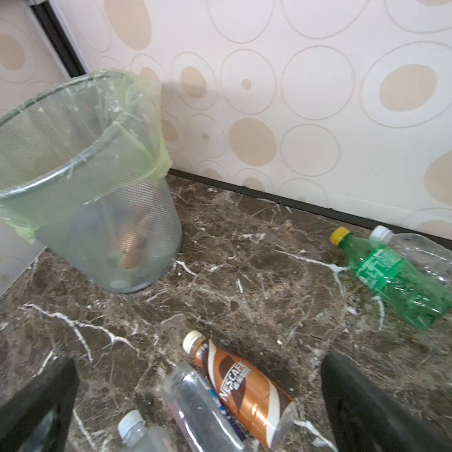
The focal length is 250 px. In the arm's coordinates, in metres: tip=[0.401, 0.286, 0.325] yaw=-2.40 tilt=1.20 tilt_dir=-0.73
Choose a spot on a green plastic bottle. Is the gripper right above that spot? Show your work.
Green plastic bottle: at (421, 300)
Where the gripper would land: (252, 430)
Offset right in the picture ≈ 0.228 m
Offset up in the picture ≈ 0.115 m
Picture right, in the arm's axes = (cos(yaw), sin(yaw)) = (cos(-2.40), sin(-2.40)) = (-0.737, -0.675)
Picture up, in the arm's axes = (-sin(yaw), cos(yaw)) = (0.675, -0.737)
Move = offset right × picture right + offset up × picture up = 0.228 × (-0.737, -0.675) + 0.115 × (0.675, -0.737) = (-0.090, -0.239) m
Target = tip + move = (0.401, 0.286) + (-0.090, -0.239) = (0.311, 0.047) m
Length of the move = √((-0.090)² + (-0.239)²) = 0.255 m
Lined up (within 0.02 m)? 0.255 ≥ 0.02, so no
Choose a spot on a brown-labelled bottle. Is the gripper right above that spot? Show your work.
Brown-labelled bottle: at (258, 402)
Where the gripper would land: (252, 430)
Offset right in the picture ≈ 0.010 m
Offset up in the picture ≈ 0.023 m
Picture right, in the arm's axes = (cos(yaw), sin(yaw)) = (cos(-2.40), sin(-2.40)) = (-0.737, -0.675)
Picture up, in the arm's axes = (-sin(yaw), cos(yaw)) = (0.675, -0.737)
Move = offset right × picture right + offset up × picture up = 0.010 × (-0.737, -0.675) + 0.023 × (0.675, -0.737) = (0.008, -0.024) m
Target = tip + move = (0.401, 0.286) + (0.008, -0.024) = (0.409, 0.262) m
Length of the move = √(0.008² + (-0.024)²) = 0.025 m
Lined up (within 0.02 m)? 0.025 ≥ 0.02, so no
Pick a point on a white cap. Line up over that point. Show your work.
White cap: at (132, 418)
Where the gripper would land: (252, 430)
Offset right in the picture ≈ -0.153 m
Offset up in the picture ≈ 0.017 m
Picture right, in the arm's axes = (cos(yaw), sin(yaw)) = (cos(-2.40), sin(-2.40)) = (-0.737, -0.675)
Picture up, in the arm's axes = (-sin(yaw), cos(yaw)) = (0.675, -0.737)
Move = offset right × picture right + offset up × picture up = -0.153 × (-0.737, -0.675) + 0.017 × (0.675, -0.737) = (0.124, 0.091) m
Target = tip + move = (0.401, 0.286) + (0.124, 0.091) = (0.525, 0.377) m
Length of the move = √(0.124² + 0.091²) = 0.154 m
Lined up already (within 0.02 m)? 0.154 ≥ 0.02, so no
